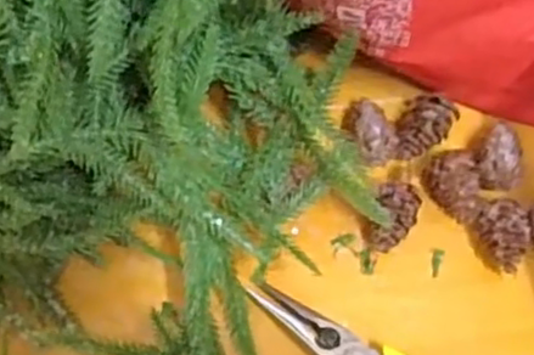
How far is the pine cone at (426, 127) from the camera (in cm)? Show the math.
Opposite edges: (422, 93), (422, 156)
Real span ≈ 3.1 cm
Span in the image = 156 − 93 = 63 px
Focal length ≈ 810 px
Distance = focal length × real span / span in the image = 810 × 3.1 / 63 = 39.9 cm
